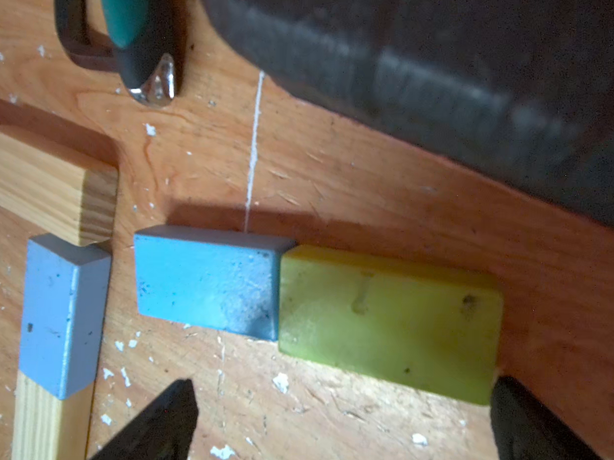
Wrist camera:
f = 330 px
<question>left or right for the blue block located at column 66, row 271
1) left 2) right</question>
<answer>1</answer>
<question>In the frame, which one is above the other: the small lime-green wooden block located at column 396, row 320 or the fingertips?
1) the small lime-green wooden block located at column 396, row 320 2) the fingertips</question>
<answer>1</answer>
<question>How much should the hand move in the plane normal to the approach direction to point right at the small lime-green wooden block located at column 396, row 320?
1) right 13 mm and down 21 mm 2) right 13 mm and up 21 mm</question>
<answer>2</answer>
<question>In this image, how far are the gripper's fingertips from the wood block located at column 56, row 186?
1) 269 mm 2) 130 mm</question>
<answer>2</answer>
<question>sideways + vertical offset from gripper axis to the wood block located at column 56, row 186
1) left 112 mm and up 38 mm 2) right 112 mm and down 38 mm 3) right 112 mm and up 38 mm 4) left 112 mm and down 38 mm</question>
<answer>1</answer>
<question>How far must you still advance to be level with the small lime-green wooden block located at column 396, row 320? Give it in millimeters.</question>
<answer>7 mm</answer>
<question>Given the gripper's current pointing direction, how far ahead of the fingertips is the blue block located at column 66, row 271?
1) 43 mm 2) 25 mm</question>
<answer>1</answer>
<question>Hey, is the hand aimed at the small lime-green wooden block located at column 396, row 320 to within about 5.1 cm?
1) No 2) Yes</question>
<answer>2</answer>
